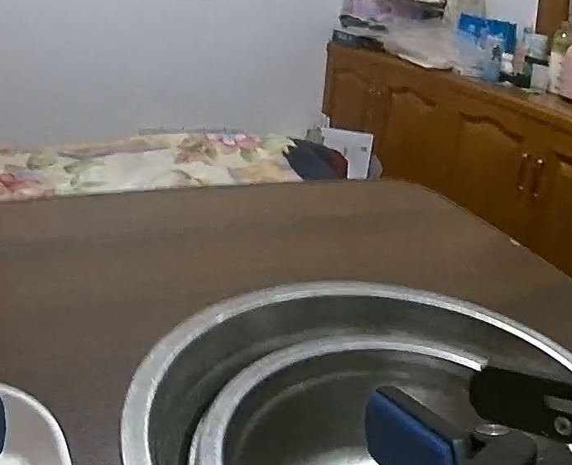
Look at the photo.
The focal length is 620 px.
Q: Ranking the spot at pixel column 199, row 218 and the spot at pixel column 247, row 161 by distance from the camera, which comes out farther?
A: The spot at pixel column 247, row 161, it's more distant.
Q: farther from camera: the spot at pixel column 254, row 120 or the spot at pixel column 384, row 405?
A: I'd go with the spot at pixel column 254, row 120.
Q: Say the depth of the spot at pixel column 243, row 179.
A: Looks like 140 cm.
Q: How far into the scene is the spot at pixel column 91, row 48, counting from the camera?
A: Around 204 cm.
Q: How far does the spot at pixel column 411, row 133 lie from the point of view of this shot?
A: Approximately 199 cm.
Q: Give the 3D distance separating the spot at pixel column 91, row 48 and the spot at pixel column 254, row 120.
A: ~70 cm
